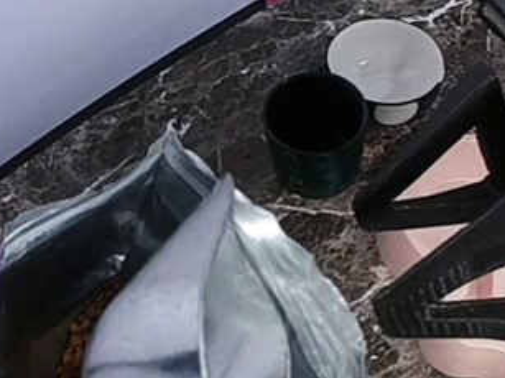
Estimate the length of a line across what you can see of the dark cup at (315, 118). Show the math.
Physical size ≈ 11.1 cm
Opposite edges: (315, 73), (315, 198)
Size in the image = 198 - 73 = 125 px
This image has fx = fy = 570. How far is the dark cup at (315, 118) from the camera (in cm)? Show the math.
Distance = focal length · physical size / size in the image = 570 · 11.1 / 125 = 50.6 cm
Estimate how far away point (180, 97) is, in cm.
61.0
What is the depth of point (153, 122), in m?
0.599
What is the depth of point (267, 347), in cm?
11.7
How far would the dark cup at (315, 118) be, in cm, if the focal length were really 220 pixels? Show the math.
Distance = focal length · physical size / size in the image = 220 · 11.1 / 125 = 19.5 cm
